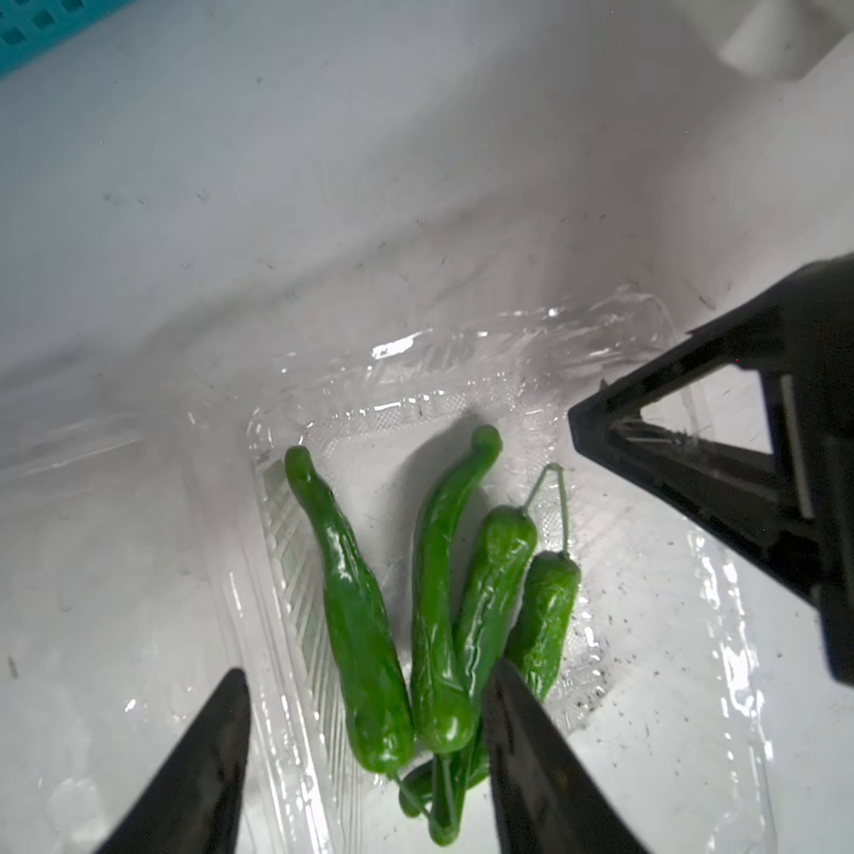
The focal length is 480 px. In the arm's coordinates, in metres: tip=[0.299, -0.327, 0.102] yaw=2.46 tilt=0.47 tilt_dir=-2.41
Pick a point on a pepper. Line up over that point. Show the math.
Pepper: at (356, 612)
Spot straight below the gripper: (346, 583)
Gap right in the image ~ 0.003 m
Gap up in the image ~ -0.007 m
Image right, in the arm's axes = (cos(yaw), sin(yaw)) = (cos(2.46), sin(2.46)) = (-0.777, 0.630)
Image up, in the arm's axes = (-sin(yaw), cos(yaw)) = (-0.630, -0.777)
Move = gap right * image right + gap up * image up = 0.003 * (-0.777, 0.630) + (-0.007) * (-0.630, -0.777) = (0.002, 0.007) m
Target = tip + move = (0.299, -0.327) + (0.002, 0.007) = (0.301, -0.320) m
Distance to move = sqrt(0.002**2 + 0.007**2) = 0.007 m
Lined up already (within 0.02 m)? 0.007 < 0.02, so yes
